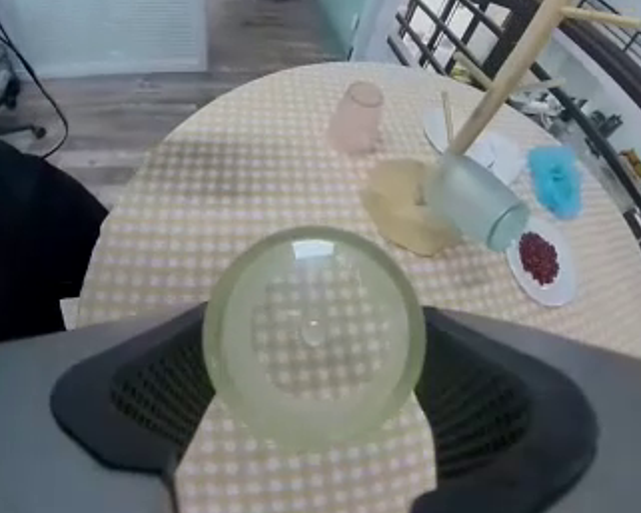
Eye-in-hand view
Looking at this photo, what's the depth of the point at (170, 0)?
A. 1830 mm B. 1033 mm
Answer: B. 1033 mm
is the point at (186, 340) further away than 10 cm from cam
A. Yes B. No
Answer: B. No
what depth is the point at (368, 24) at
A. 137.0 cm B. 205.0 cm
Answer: A. 137.0 cm
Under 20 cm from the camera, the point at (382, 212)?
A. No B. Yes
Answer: A. No
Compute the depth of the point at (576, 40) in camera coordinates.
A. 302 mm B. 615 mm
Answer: B. 615 mm
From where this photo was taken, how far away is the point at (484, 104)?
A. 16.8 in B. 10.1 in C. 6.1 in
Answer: B. 10.1 in
